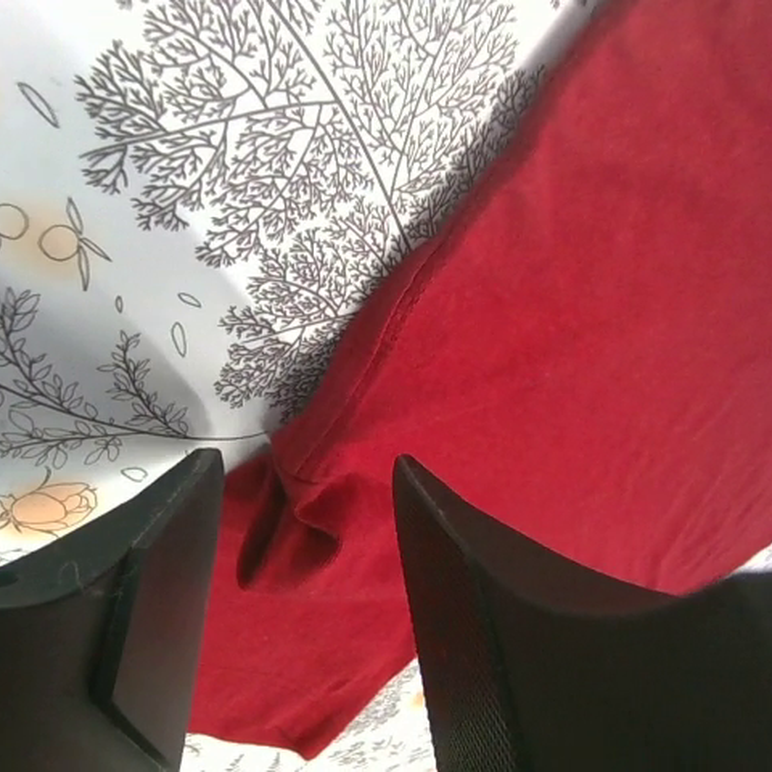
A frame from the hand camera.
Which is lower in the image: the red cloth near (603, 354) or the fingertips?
In the image, the fingertips appear lower than the red cloth near (603, 354).

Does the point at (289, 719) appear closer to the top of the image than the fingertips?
No.

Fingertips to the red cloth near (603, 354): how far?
129 mm from the fingertips.

